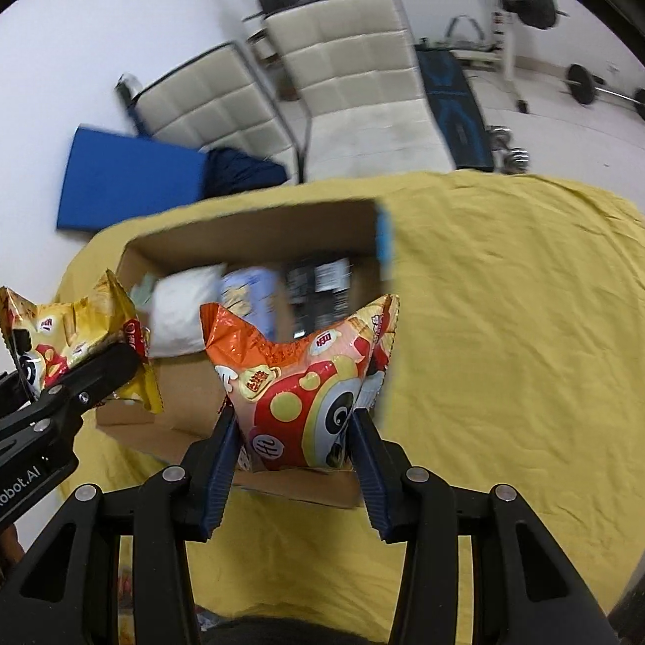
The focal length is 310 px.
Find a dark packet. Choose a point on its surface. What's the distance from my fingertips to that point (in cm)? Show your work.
Where the fingertips would meet: at (297, 421), depth ≈ 12.9 cm
Dark packet: at (322, 283), depth ≈ 33.5 cm
Ahead = object depth - fingertip depth = 33.5 - 12.9 = 20.6 cm
Right of the fingertips ≈ 2.9 cm
Down from the fingertips ≈ -9.7 cm
Straight-line distance = √(ahead² + right² + down²) = √(20.6² + 2.9² + (-9.7)²) = 23.0 cm
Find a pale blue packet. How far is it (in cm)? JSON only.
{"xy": [247, 293], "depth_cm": 36.4}
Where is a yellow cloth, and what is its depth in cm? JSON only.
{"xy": [520, 323], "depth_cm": 26.9}
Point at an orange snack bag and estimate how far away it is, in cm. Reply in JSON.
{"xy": [302, 392], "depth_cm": 9.8}
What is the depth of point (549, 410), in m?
0.24
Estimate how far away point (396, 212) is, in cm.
34.0
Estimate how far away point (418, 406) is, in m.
0.30
